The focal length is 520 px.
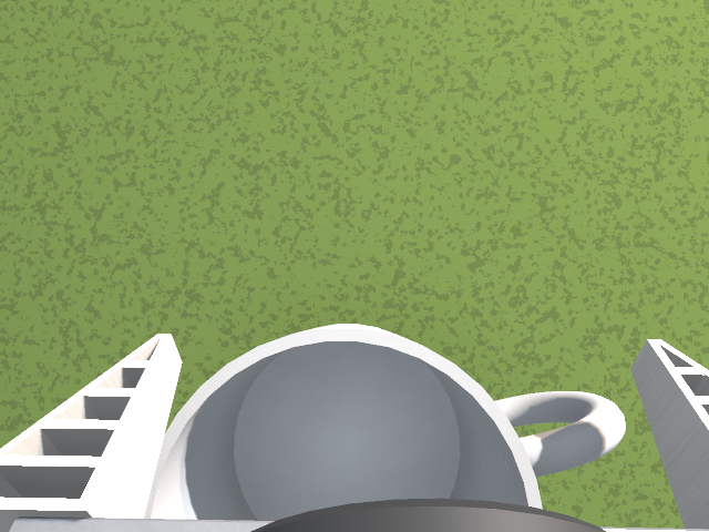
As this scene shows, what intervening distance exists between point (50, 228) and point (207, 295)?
0.227ft

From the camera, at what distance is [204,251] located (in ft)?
0.674

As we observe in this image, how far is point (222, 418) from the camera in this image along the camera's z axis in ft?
0.541

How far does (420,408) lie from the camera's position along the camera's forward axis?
195 mm

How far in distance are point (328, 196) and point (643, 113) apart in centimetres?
13.3

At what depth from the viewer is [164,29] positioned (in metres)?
0.215

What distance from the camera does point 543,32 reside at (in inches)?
8.42

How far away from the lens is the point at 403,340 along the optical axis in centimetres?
11.9

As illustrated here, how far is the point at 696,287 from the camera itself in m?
0.203

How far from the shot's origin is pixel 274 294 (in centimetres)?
20.4

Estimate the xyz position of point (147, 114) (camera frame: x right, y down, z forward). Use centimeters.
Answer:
(-8.5, -6.2, 21.1)

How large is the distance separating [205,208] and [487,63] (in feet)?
0.427

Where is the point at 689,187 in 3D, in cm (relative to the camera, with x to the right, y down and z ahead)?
(13.5, -3.1, 20.7)

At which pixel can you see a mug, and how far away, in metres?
[362,431], 0.194 metres

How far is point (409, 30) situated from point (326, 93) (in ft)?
0.144
